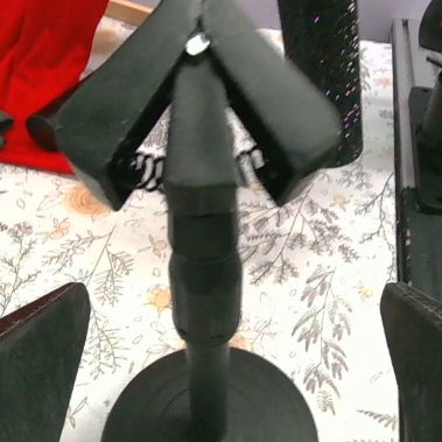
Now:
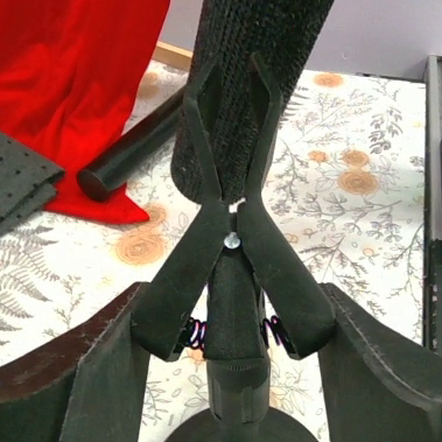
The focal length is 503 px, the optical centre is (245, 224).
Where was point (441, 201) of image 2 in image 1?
[411, 151]
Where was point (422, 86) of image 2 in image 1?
[389, 46]
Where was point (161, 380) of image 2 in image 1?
[120, 328]
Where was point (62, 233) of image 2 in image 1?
[10, 184]
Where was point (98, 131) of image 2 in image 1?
[51, 82]
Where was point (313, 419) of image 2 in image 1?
[286, 361]
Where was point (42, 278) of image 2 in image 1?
out of view
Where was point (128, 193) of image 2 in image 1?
hidden
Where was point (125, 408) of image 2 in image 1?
on the gripper
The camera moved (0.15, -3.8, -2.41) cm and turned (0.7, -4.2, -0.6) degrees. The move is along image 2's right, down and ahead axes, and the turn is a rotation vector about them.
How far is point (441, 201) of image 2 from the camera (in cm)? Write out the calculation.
Match in image 1: (411, 151)
Lens distortion: small
Without the rotation = (411, 151) rotated by (-0.7, 4.2, 0.6) degrees = (453, 157)
Shift in y = 157 - 201 = -44 px
Pixels from centre = 157 - 224 = -67 px
Depth = (focal length * move down - pixels from centre * move ahead) / shift = (503 * (-3.8) - (-67) * (-2.41)) / (-44) = (-1911.4 - 161.47) / (-44) = -2072.87 / (-44) = 47.1 cm
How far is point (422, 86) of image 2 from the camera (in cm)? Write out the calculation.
Match in image 1: (389, 46)
Lens distortion: small
Without the rotation = (389, 46) rotated by (-0.7, 4.2, 0.6) degrees = (431, 50)
Shift in y = 50 - 86 = -36 px
Pixels from centre = 50 - 224 = -174 px
Depth = (focal length * move down - pixels from centre * move ahead) / shift = (503 * (-3.8) - (-174) * (-2.41)) / (-36) = (-1911.4 - 419.34) / (-36) = -2330.74 / (-36) = 64.7 cm
